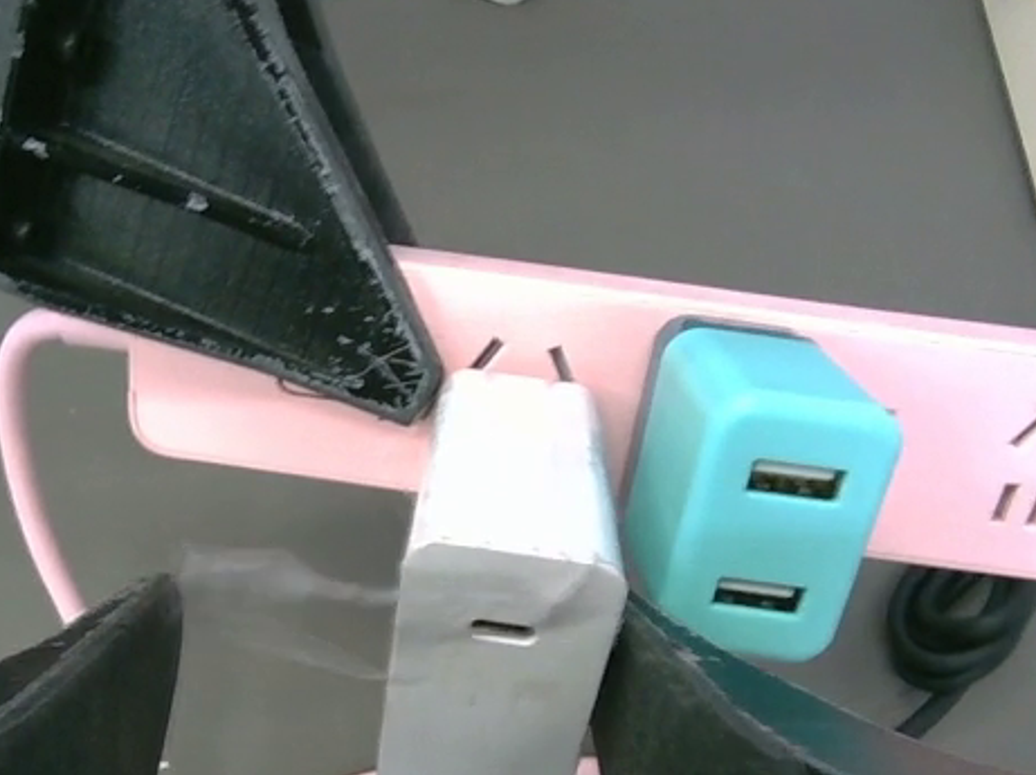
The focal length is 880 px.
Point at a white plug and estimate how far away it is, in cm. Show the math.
Pixel: (509, 587)
Opposite edges: (398, 592), (618, 627)
Apparent size = √((618 − 398)² + (627 − 592)²) = 223 px
Real size ≈ 2.9 cm
Distance from the camera = focal length × real size / apparent size = 880 × 2.9 / 223 = 11.4 cm
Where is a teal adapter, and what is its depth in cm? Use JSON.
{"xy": [765, 520], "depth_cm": 12.0}
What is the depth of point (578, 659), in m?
0.116
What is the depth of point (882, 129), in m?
0.393
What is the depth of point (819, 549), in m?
0.120
